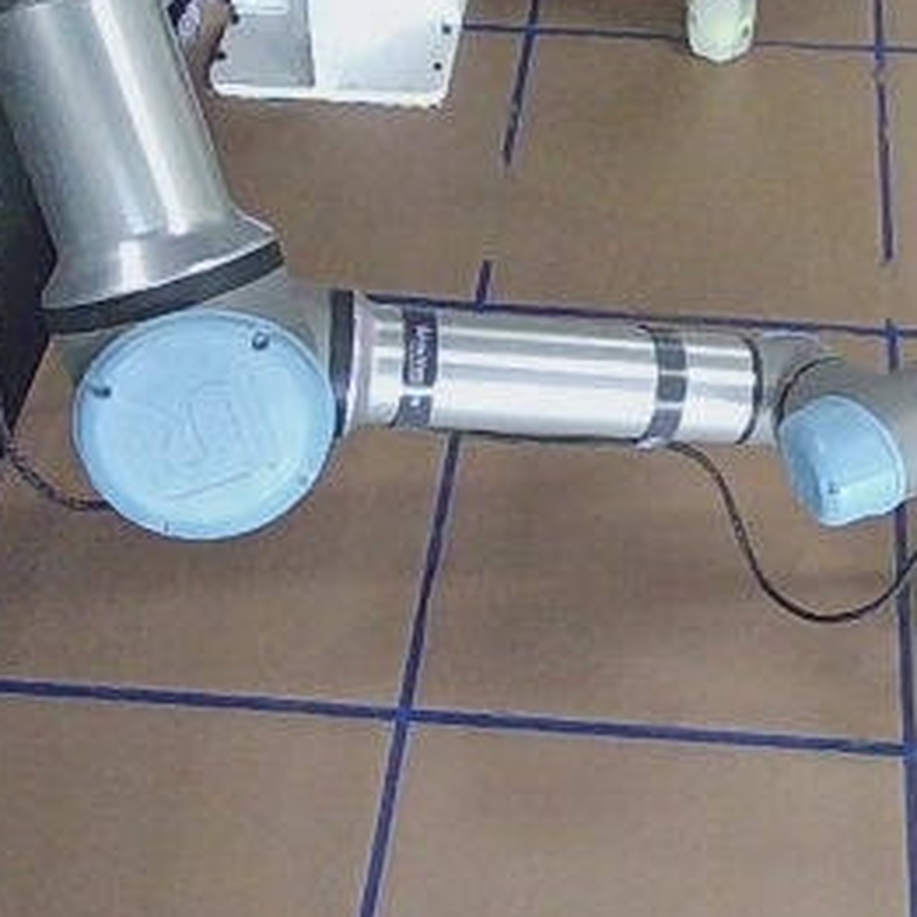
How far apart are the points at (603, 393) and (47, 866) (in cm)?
56.4
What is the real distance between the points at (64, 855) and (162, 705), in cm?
12.5
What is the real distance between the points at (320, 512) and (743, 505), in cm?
36.9
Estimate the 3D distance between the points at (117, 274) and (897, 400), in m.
0.435
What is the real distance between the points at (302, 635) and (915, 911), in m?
0.523
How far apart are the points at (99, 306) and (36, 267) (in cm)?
4.7
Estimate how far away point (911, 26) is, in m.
1.495
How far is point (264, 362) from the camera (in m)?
0.606
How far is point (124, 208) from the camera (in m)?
0.599
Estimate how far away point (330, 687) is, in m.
1.036
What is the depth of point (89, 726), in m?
1.024
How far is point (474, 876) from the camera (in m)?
0.958
